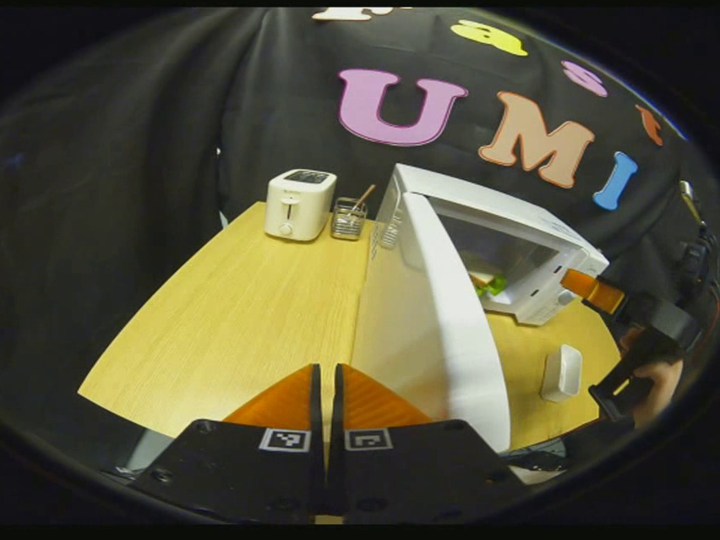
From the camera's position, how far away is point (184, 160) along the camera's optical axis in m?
0.53

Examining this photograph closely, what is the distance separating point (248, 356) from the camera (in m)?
0.33

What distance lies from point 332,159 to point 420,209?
0.51m

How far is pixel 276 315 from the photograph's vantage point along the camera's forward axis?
41.3 centimetres

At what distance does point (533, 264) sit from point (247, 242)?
0.62 m

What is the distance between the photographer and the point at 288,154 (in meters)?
0.68

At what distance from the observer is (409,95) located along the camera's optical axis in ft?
1.81

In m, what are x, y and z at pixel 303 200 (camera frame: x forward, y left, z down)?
(0.549, 0.118, -0.169)

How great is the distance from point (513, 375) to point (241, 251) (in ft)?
2.02

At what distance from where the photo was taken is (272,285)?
471mm

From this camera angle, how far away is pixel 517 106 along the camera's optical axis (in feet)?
1.61

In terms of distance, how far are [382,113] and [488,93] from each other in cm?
30.5

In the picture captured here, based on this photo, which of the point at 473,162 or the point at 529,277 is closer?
the point at 529,277

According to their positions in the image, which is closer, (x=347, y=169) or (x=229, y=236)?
(x=229, y=236)

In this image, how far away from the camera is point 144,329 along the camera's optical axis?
300 millimetres

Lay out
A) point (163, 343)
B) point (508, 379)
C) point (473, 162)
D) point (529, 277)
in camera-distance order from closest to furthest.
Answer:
point (163, 343), point (508, 379), point (529, 277), point (473, 162)

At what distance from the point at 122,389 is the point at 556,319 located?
0.93 metres

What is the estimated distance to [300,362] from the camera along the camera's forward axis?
0.35 m

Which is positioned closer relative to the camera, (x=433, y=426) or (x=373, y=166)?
(x=433, y=426)

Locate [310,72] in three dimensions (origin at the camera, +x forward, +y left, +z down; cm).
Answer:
(52.8, 11.1, -60.4)

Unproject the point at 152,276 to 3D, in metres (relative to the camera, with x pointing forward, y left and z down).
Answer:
(0.567, 0.553, 0.021)

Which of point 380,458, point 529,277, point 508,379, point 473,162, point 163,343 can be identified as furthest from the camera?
point 473,162

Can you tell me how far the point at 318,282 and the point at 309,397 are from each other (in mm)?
414
